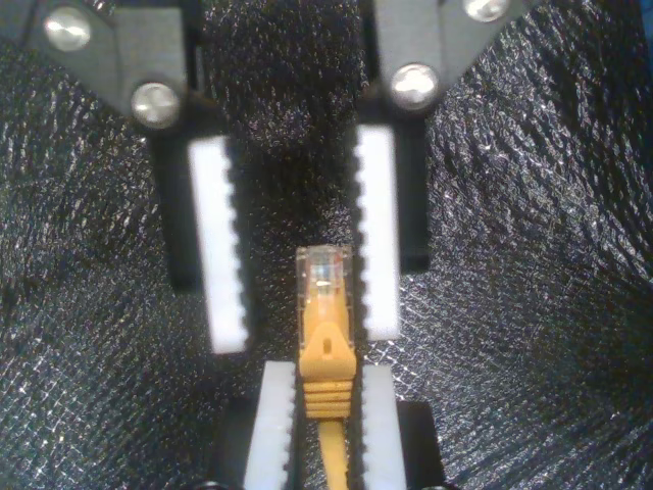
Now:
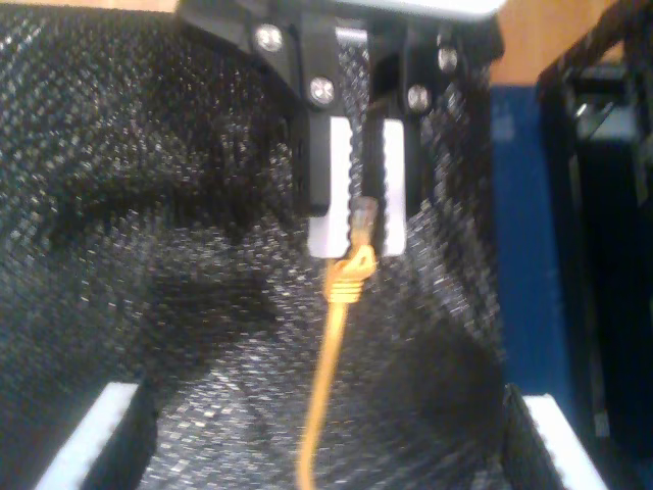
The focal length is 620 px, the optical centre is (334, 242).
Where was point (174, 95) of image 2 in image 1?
[254, 50]
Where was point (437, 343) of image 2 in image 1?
[602, 297]
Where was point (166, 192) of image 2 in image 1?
[260, 161]
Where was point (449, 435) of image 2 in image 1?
[629, 407]
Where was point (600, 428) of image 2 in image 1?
out of view
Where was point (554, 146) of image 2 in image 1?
out of view
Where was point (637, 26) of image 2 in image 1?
out of view
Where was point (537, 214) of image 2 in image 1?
out of view
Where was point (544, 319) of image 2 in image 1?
out of view
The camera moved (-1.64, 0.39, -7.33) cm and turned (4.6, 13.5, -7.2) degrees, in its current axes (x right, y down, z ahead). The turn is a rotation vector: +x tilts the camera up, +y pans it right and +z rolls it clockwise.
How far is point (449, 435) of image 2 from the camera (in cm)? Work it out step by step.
In image 1: (629, 407)
Lens distortion: small
With the camera's turn undone = (629, 407) rotated by (-4.6, -13.5, 7.2) degrees = (446, 472)
Disparity in y = 472 - 435 = 37 px
Pixels from centre = 472 - 242 = 230 px
Depth = (focal length · move down - pixels from centre · move ahead) / disparity = (620 · 0.39 - 230 · (-7.33)) / 37 = (241.8 - (-1685.9)) / 37 = 1927.7 / 37 = 52.1 cm
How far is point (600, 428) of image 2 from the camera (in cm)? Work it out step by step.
In image 1: out of view, so can't triangulate
Depth by eye ≈ 55.4 cm
